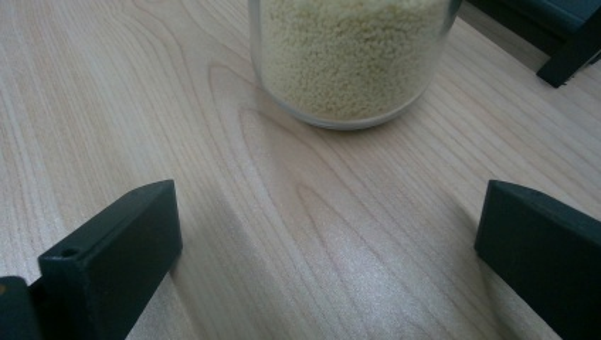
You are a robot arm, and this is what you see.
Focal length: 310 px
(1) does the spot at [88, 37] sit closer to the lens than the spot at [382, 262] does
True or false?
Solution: false
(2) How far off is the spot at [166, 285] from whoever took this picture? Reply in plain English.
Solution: From the look of it, the spot at [166, 285] is 8.0 centimetres from the camera.
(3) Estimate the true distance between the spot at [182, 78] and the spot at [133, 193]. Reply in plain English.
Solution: The spot at [133, 193] lies at a distance from the spot at [182, 78] of about 6.1 centimetres.
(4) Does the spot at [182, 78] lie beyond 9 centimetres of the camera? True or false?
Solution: true
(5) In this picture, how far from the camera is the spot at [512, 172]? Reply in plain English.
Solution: The depth of the spot at [512, 172] is 9.3 centimetres.
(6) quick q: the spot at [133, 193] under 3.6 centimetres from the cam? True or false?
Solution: false
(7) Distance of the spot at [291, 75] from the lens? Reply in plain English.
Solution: The spot at [291, 75] lies at roughly 8.5 centimetres from the camera.
